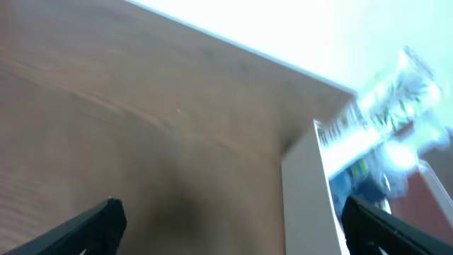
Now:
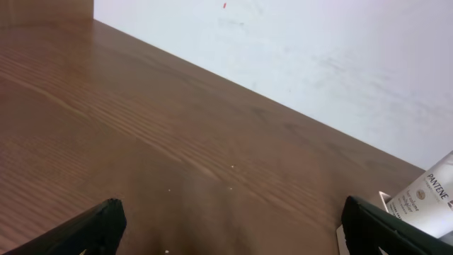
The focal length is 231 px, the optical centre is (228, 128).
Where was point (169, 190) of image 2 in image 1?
[111, 141]
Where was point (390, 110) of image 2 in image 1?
[341, 41]
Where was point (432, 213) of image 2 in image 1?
[351, 136]
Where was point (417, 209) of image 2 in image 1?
[341, 133]
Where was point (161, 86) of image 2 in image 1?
[94, 30]
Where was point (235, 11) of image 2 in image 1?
out of view
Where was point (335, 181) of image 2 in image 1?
[285, 115]
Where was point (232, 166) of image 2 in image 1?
[179, 111]
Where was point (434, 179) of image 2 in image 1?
[357, 106]
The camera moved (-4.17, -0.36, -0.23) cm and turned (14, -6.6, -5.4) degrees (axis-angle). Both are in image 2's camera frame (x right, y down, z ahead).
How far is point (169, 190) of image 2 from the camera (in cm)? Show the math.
Same point in image 1: (111, 141)
Lens distortion: small
Corrected for the turn = (111, 141) rotated by (-14, 6.6, 5.4) degrees = (136, 187)
Disparity in x = 136 - 169 = -33 px
Pixels from centre = 136 - 228 = -92 px
Depth = (focal length * move right - pixels from centre * move ahead) / disparity = (231 * (-4.17) - (-92) * (-0.23)) / (-33) = (-963.27 - 21.16) / (-33) = -984.43 / (-33) = 29.8 cm
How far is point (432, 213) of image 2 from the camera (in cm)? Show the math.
Same point in image 1: (351, 136)
Lens distortion: small
Corrected for the turn = (351, 136) rotated by (-14, 6.6, 5.4) degrees = (390, 212)
Disparity in x = 390 - 432 = -42 px
Pixels from centre = 390 - 228 = 162 px
Depth = (focal length * move right - pixels from centre * move ahead) / disparity = (231 * (-4.17) - 162 * (-0.23)) / (-42) = (-963.27 - (-37.26)) / (-42) = -926.01 / (-42) = 22.0 cm
